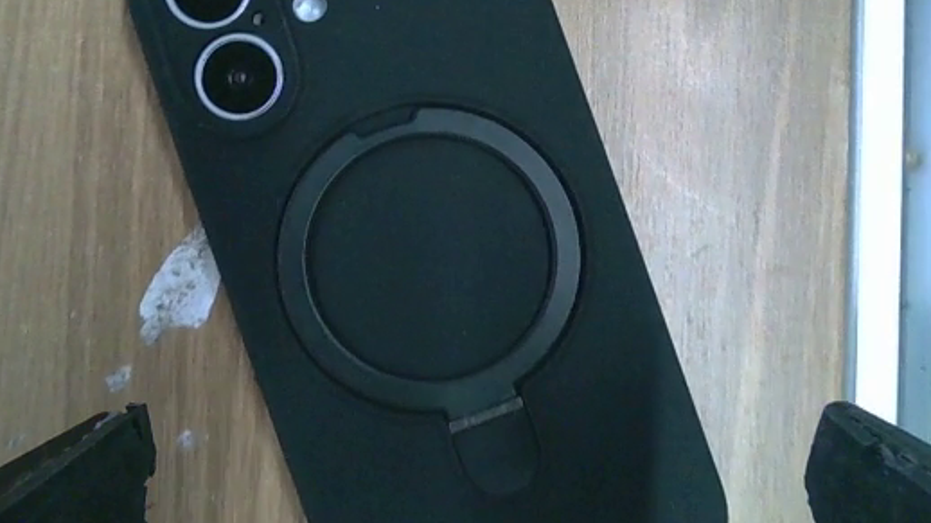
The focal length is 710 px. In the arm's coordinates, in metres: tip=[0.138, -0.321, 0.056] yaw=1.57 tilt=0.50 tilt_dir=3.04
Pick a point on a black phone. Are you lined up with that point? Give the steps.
Black phone: pixel (392, 155)
Spot straight below the gripper: (467, 391)
Error right in the picture ≈ -0.013 m
Error up in the picture ≈ 0.044 m
Picture right, in the arm's axes = (cos(yaw), sin(yaw)) = (cos(1.57), sin(1.57)) = (0.001, 1.000)
Picture up, in the arm's axes = (-sin(yaw), cos(yaw)) = (-1.000, 0.001)
Move = error right × picture right + error up × picture up = -0.013 × (0.001, 1.000) + 0.044 × (-1.000, 0.001) = (-0.044, -0.013) m
Goal = tip + move = (0.138, -0.321) + (-0.044, -0.013) = (0.094, -0.334) m
Length of the move = √((-0.044)² + (-0.013)²) = 0.046 m
Lined up (within 0.02 m)? 0.046 ≥ 0.02, so no
